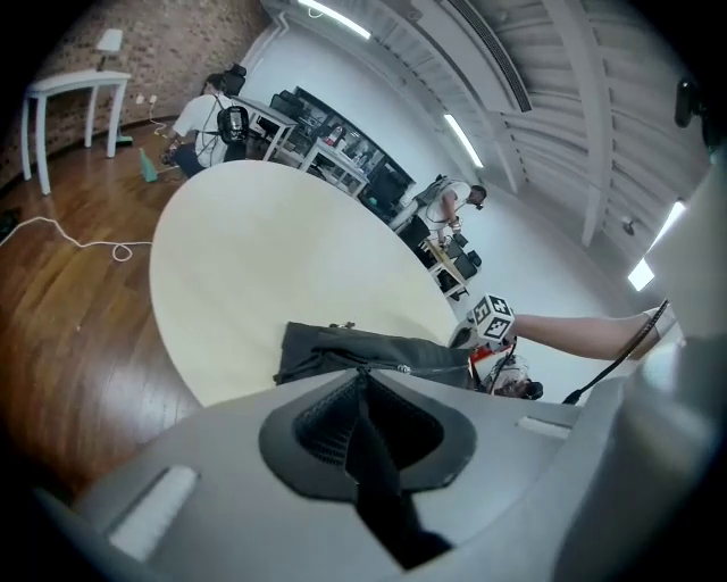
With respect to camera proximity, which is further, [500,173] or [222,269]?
[500,173]

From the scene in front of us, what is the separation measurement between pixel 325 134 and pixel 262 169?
4.304 meters

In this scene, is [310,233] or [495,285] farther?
[495,285]

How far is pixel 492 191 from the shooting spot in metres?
3.196

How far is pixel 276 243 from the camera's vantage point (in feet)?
0.960

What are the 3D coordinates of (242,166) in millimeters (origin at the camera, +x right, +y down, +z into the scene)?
(-330, -332, 350)

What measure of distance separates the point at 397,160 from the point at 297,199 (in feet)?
14.868

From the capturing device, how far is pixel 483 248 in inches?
123.52

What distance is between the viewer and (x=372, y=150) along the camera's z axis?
3.553 metres

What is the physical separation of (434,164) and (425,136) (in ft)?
2.470

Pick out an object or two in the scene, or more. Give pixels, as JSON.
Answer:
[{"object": "thin black pull strip", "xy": [381, 479]}, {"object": "bag", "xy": [386, 355]}]

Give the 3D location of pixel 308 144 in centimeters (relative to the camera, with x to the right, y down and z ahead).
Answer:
(-134.6, -347.9, 333.6)

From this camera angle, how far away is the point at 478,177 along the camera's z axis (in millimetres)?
3504

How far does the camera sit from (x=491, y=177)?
321.7 cm

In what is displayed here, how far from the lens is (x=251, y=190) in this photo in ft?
1.068

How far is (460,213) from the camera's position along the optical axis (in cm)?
377.2

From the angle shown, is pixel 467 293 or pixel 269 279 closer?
pixel 269 279

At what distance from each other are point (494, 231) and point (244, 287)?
13.837ft
